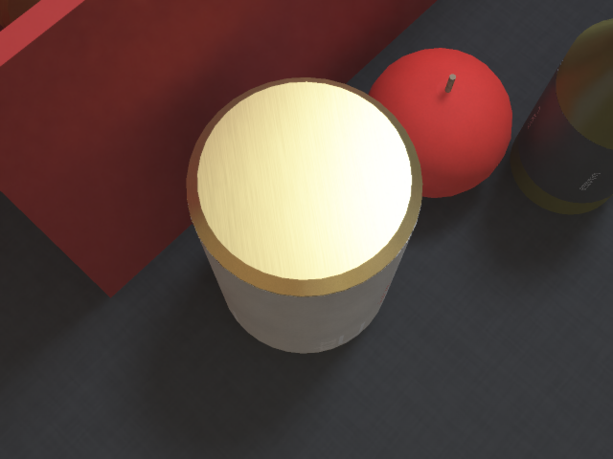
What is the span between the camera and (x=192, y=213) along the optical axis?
9.16 inches

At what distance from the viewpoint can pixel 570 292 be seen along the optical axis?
33.5 cm

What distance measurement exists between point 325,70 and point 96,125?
0.445 ft

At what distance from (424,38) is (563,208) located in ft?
0.357

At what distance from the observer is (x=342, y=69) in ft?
1.150

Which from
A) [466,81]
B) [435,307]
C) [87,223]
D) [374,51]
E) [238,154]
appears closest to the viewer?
[238,154]

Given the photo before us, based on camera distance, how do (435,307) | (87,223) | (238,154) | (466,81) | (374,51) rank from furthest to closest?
(374,51) > (435,307) > (466,81) > (87,223) > (238,154)

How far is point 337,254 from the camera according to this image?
225 millimetres

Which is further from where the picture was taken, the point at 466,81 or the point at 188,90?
the point at 466,81

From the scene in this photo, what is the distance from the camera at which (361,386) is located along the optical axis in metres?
0.321

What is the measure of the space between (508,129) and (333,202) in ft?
0.379

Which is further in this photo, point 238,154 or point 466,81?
point 466,81

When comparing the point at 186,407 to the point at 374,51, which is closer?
the point at 186,407

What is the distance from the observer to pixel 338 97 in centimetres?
24.2

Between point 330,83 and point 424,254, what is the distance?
120 millimetres

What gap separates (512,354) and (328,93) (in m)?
0.152

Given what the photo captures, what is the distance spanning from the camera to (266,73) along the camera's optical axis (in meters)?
0.291

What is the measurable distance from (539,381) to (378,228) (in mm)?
138

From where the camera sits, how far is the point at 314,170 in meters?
0.234

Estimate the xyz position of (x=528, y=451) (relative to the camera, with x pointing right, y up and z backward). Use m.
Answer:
(0.092, -0.092, -0.313)

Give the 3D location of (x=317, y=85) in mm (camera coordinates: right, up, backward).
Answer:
(4, 46, -243)

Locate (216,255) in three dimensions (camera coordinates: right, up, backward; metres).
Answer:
(-0.027, -0.008, -0.228)

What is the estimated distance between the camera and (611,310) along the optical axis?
0.332 metres
